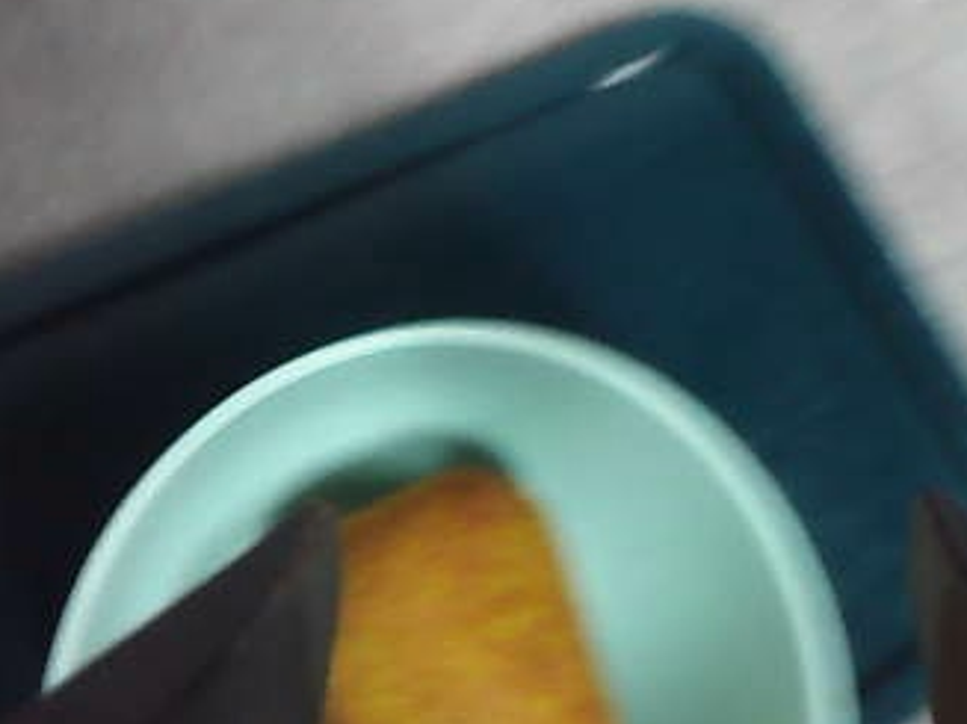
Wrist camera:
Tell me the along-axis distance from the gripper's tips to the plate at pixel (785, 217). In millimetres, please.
189 millimetres

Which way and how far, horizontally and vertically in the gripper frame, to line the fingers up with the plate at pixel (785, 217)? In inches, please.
1.4 inches to the right, 1.5 inches down

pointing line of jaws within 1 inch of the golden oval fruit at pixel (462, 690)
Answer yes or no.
No

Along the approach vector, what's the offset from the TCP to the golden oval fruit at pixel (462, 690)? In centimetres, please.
7.3 centimetres

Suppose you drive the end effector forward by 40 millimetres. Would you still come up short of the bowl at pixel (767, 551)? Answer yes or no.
Yes

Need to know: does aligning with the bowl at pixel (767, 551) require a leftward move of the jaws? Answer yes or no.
No

